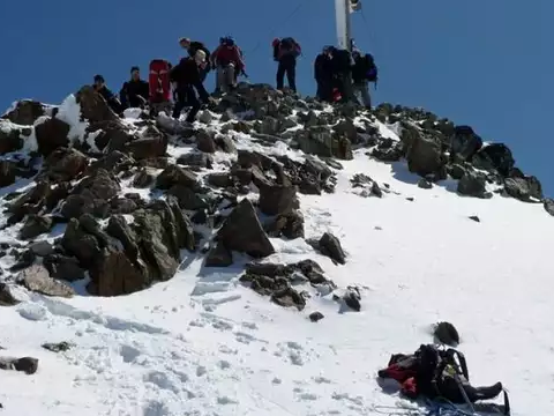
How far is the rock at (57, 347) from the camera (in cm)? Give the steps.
Edge pixels: (41, 346), (70, 344)
True size ≈ 34.6 cm
Size in the image = sqrt((70 - 41)^2 + (346 - 344)^2) = 29 px
Focal length ≈ 710 px
Depth = focal length * true size / size in the image = 710 * 34.6 / 29 = 847.1 cm
